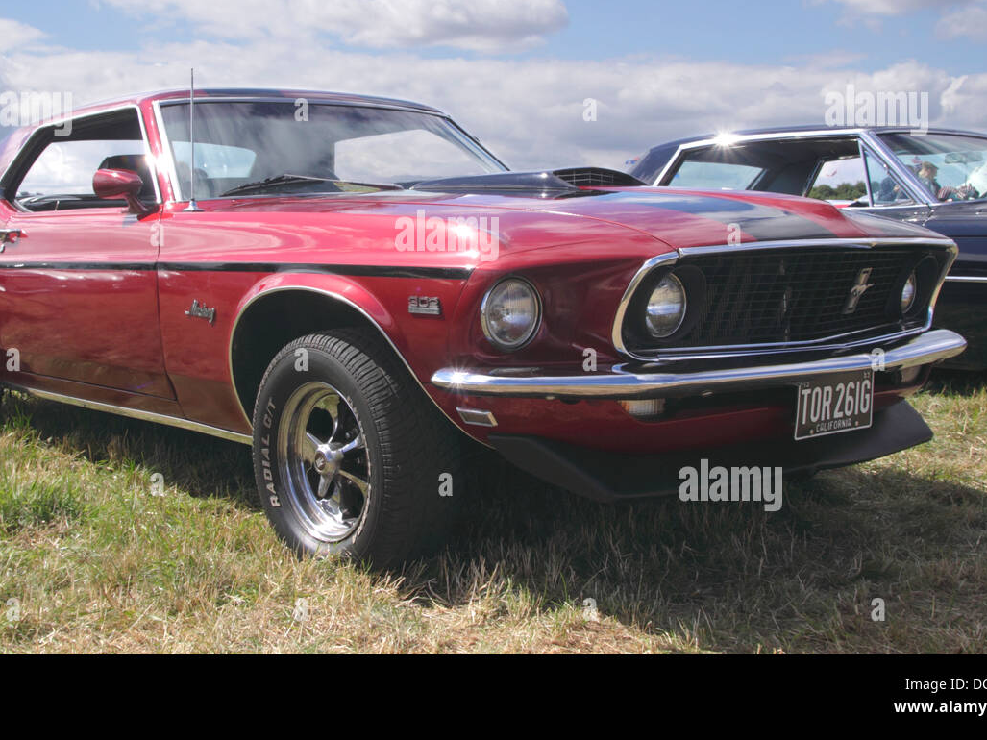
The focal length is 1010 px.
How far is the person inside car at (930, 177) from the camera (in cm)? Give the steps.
Edges: (913, 160), (944, 196)
Actual size ≈ 25.9 cm
Size in the image = √((944 - 913)² + (196 - 160)²) = 48 px
Distance = focal length × actual size / size in the image = 1010 × 25.9 / 48 = 545.0 cm
